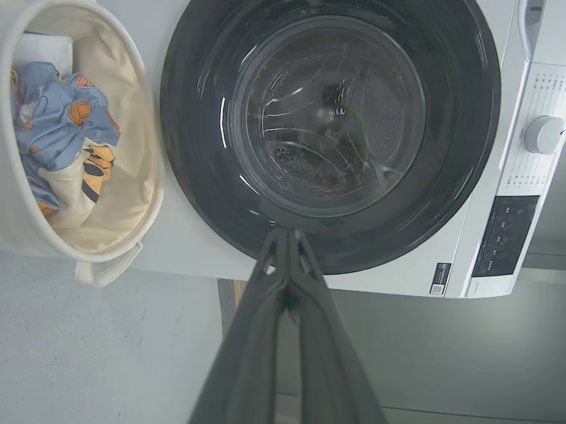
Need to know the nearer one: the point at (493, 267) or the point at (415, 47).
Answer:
The point at (415, 47)
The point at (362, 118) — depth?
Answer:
44.9 cm
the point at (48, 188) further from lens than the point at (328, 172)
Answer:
No
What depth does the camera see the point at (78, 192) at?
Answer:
31.2 cm
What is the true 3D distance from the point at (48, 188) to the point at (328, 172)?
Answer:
37.2 cm
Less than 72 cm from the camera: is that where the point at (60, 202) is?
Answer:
Yes
